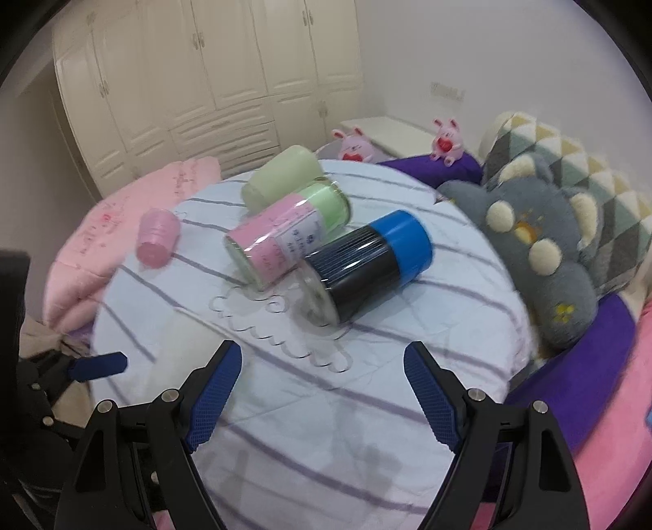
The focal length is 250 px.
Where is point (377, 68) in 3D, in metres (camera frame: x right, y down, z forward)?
(0.416, -1.550, 1.325)

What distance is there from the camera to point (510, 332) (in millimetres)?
190

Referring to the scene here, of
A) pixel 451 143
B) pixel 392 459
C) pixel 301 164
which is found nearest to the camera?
pixel 392 459

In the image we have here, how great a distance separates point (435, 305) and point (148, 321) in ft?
1.033

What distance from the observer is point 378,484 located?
12.4 centimetres

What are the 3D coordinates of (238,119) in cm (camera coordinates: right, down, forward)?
(-62.3, -120.2, 153.4)

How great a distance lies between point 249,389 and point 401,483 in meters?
0.138

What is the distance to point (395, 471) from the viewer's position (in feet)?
0.423

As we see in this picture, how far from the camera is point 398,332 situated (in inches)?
8.05

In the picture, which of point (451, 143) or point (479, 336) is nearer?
point (479, 336)

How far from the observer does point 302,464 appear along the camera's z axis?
0.461ft

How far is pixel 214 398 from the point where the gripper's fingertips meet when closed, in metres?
0.063

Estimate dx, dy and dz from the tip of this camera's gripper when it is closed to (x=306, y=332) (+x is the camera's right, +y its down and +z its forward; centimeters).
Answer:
(-1.4, 1.0, 9.0)

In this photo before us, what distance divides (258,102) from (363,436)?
2.023 meters

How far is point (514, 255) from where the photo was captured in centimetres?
53.7

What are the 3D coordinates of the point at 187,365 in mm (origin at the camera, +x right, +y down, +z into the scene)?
(-128, 82, 206)

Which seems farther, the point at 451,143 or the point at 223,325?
the point at 451,143

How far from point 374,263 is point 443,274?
0.316ft

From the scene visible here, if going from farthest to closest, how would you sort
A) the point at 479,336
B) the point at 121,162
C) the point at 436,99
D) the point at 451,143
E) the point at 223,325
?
the point at 121,162 → the point at 436,99 → the point at 451,143 → the point at 223,325 → the point at 479,336

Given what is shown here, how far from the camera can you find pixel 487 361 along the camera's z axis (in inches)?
6.74

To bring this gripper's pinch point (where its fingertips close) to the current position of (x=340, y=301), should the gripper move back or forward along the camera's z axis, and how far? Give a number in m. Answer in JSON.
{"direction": "forward", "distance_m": 0.056}

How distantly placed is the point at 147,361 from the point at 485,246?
0.411 m

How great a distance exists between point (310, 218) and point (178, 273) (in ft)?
0.633

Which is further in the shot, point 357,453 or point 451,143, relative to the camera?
point 451,143

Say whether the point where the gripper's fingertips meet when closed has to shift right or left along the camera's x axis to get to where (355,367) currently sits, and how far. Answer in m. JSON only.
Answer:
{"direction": "right", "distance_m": 0.026}

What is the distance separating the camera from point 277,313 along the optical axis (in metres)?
0.236

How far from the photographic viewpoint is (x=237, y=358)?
0.371ft
